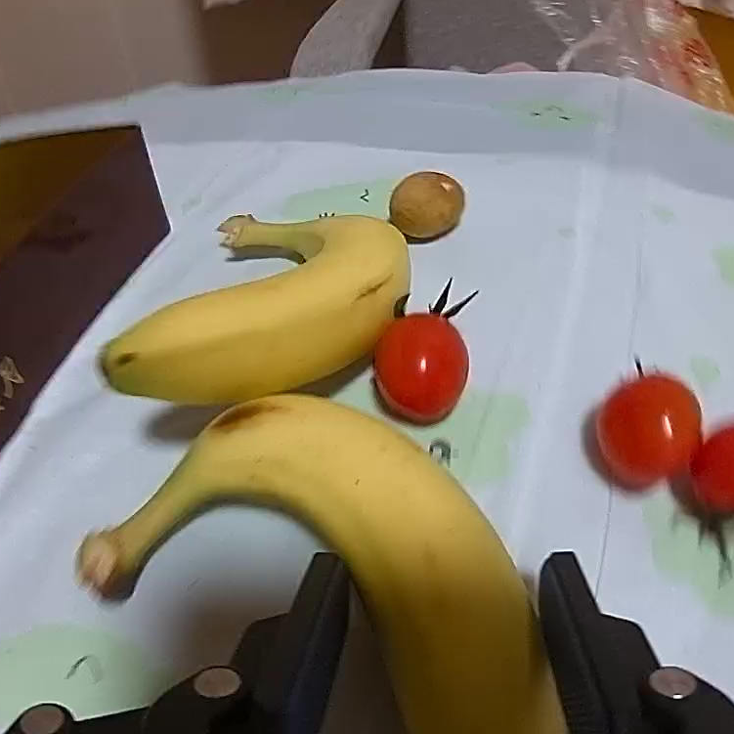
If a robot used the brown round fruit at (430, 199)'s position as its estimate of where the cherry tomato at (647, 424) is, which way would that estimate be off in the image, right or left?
left
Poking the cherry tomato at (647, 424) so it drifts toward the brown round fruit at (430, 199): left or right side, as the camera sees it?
right
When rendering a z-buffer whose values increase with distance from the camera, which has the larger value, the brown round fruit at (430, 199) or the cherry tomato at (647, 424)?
the brown round fruit
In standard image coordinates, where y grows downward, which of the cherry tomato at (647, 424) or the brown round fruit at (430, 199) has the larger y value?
the cherry tomato
